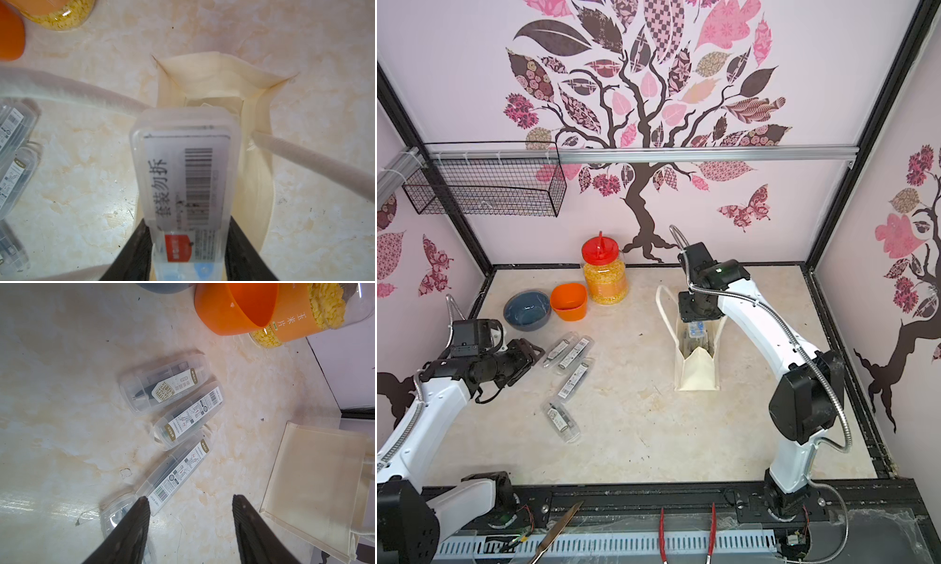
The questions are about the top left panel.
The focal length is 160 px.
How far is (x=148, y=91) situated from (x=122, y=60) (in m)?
0.07

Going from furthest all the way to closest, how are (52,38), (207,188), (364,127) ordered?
(52,38), (364,127), (207,188)

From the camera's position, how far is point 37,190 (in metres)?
0.31

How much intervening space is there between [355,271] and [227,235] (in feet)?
1.25

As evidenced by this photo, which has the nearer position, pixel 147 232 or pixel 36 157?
pixel 147 232

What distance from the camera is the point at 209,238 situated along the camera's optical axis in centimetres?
8.4

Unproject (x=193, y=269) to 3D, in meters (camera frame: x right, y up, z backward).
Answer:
(0.003, -0.068, -0.092)

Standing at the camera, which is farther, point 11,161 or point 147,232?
point 11,161

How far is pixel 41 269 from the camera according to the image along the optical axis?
0.31 metres

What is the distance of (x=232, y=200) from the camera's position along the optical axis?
7.5cm

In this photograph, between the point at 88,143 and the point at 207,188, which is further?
the point at 88,143

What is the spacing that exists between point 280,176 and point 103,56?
381mm

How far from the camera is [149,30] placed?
286 mm

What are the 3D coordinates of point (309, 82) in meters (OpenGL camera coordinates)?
(0.214, 0.095, -0.275)

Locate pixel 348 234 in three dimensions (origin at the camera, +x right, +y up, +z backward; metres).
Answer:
(0.282, -0.154, -0.282)

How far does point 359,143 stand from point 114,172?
440 mm

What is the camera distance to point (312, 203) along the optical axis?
283 mm

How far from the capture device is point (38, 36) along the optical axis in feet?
0.97

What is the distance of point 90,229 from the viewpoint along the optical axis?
30.6 centimetres

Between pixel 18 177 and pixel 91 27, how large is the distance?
0.941 ft

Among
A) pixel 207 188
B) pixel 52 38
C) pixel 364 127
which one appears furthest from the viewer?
pixel 52 38

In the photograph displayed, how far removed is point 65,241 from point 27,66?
0.32 m

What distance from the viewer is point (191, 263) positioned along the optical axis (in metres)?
0.09
